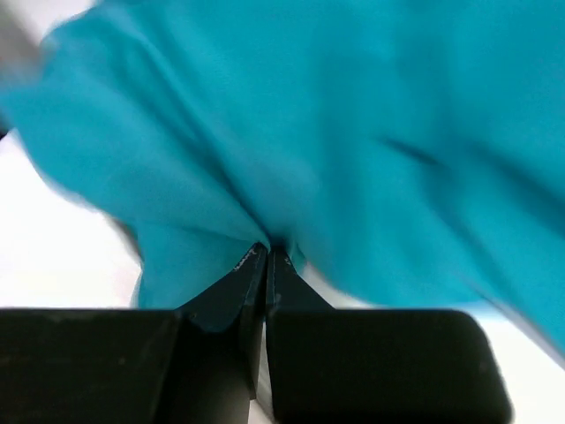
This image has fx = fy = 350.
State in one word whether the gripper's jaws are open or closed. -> Closed
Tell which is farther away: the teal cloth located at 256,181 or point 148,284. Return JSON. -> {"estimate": "point 148,284"}
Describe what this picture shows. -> A black gripper pinches a piece of blurry teal fabric above a white surface.
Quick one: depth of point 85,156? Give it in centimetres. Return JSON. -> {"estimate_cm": 18.7}
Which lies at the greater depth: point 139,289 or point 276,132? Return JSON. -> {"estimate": "point 139,289"}
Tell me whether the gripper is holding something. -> Yes, the gripper is pinching a piece of fabric.
